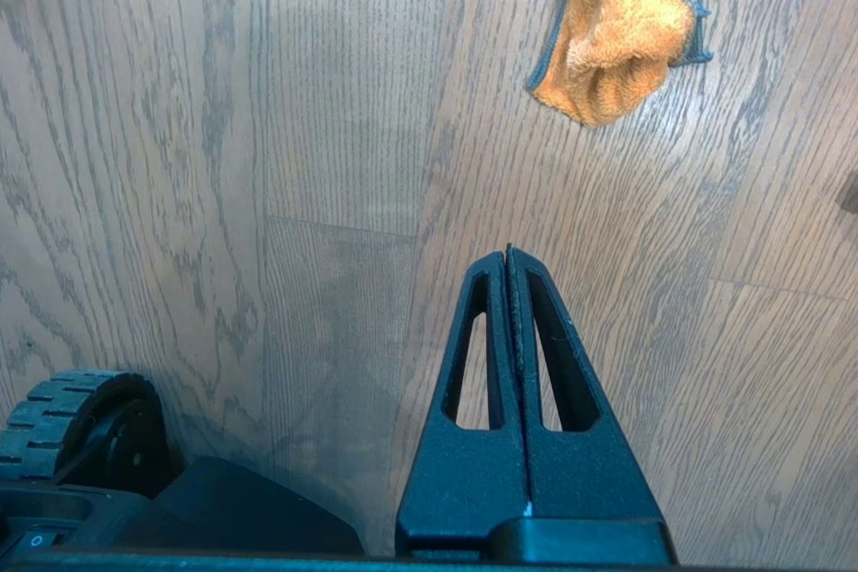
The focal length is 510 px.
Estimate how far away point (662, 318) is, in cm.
45.1
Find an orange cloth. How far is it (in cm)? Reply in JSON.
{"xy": [617, 55], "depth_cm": 29.6}
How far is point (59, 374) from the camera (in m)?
0.428
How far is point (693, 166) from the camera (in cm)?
40.2
